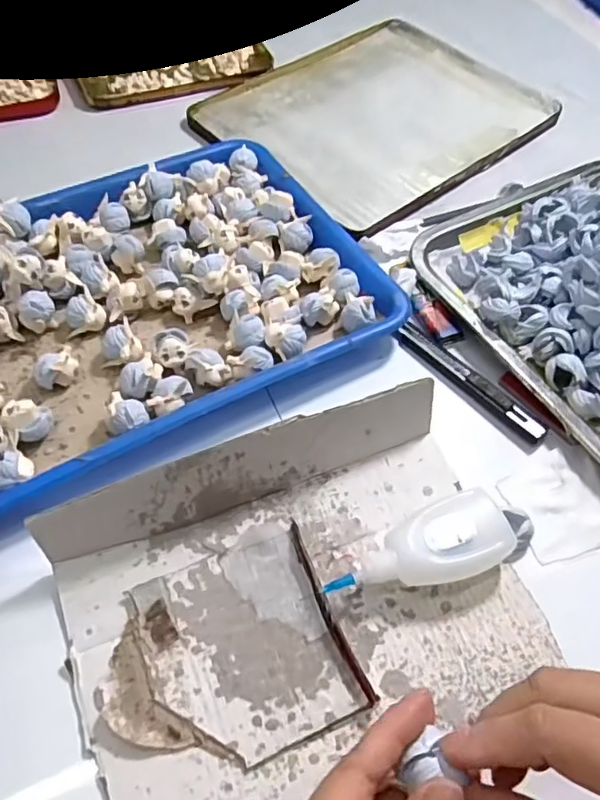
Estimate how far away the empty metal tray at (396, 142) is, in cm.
57.6
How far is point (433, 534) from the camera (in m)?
0.31
